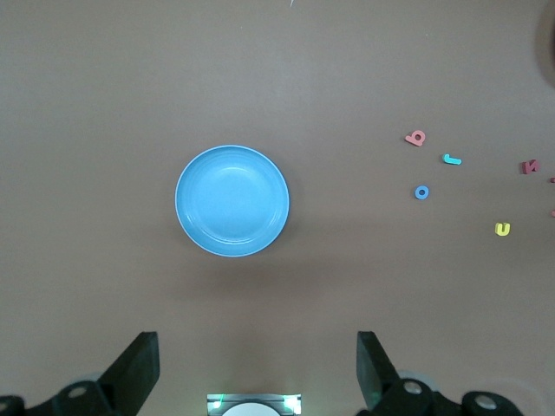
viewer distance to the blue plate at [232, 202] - 60.5 cm
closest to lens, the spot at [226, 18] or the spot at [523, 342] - the spot at [226, 18]
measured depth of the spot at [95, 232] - 61.4 cm
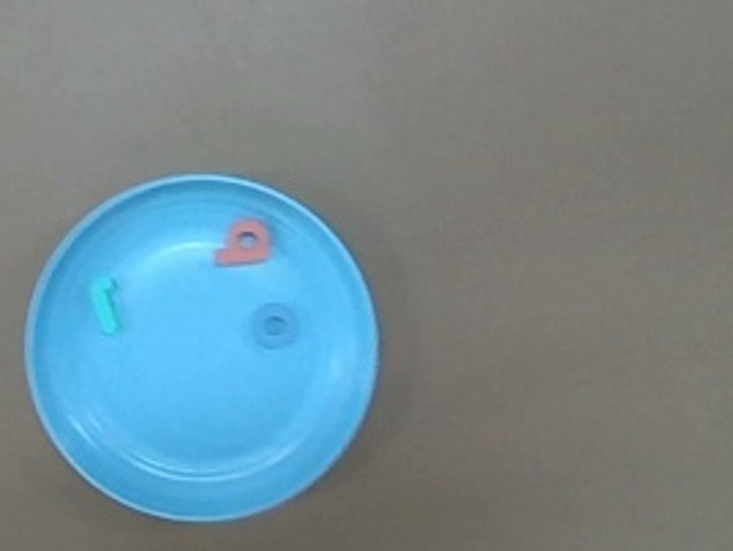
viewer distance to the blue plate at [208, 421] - 61.8 cm
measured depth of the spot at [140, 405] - 61.0 cm
